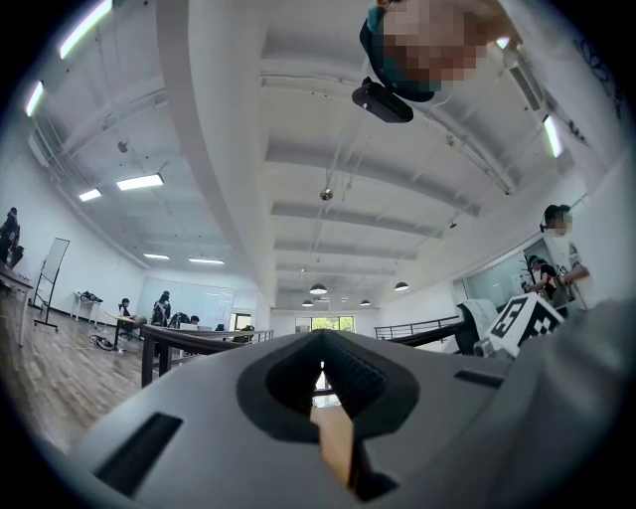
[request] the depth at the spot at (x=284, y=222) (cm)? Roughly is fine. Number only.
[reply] 381
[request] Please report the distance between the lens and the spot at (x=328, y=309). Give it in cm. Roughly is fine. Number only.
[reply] 621
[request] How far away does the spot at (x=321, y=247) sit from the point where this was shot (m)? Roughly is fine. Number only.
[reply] 4.73
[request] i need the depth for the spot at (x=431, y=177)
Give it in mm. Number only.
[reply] 2433
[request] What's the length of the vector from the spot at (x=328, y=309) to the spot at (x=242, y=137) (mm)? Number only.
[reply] 6257
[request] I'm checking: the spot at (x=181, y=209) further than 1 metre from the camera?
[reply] yes
